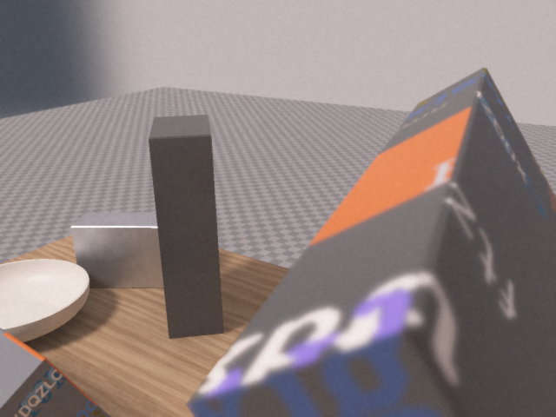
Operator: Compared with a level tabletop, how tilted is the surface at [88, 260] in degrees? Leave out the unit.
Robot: 90
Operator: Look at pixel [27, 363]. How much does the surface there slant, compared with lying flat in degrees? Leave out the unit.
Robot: 28
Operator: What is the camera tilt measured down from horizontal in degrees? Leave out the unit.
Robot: 21
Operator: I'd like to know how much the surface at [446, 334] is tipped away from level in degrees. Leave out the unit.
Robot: 58
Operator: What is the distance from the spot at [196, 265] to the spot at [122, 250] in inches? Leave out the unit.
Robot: 3
